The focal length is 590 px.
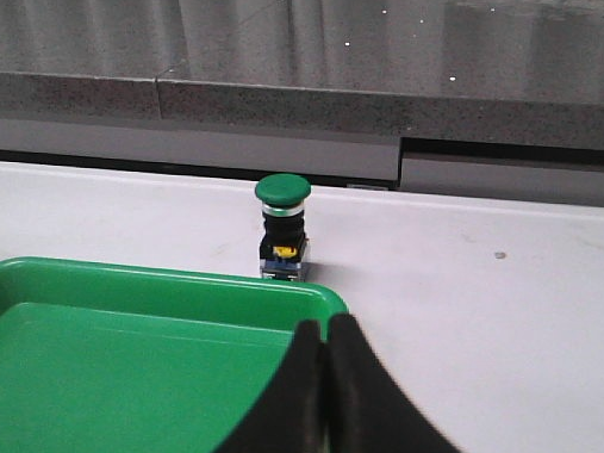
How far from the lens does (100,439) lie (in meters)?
0.32

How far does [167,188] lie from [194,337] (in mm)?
220

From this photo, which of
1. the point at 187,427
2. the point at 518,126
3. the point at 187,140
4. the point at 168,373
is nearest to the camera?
the point at 187,427

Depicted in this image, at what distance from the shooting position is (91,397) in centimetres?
34.2

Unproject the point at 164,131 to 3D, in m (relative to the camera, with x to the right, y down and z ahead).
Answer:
(-0.133, -0.092, 0.573)

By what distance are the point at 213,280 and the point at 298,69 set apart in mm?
259

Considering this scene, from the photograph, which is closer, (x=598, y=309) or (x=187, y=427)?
(x=187, y=427)

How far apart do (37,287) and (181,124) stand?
0.702ft

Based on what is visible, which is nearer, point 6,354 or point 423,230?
point 6,354

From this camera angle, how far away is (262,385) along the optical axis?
0.35 meters

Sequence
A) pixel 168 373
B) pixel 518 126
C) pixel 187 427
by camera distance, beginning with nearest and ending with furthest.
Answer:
1. pixel 187 427
2. pixel 168 373
3. pixel 518 126

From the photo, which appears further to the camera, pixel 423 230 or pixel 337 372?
pixel 423 230

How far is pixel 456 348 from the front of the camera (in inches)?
14.55

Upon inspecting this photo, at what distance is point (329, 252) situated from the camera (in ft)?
1.53

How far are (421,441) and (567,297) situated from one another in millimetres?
380

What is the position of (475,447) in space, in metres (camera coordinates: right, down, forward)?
(0.090, 0.114, 0.308)

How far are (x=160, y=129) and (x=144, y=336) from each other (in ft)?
0.83

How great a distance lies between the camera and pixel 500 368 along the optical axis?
35.5 centimetres

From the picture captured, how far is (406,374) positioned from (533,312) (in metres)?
0.11

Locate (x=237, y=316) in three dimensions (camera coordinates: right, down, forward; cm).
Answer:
(-4.2, 5.9, 38.9)

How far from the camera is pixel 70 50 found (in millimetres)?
626

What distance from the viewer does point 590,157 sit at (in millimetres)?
502

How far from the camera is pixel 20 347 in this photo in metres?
0.38
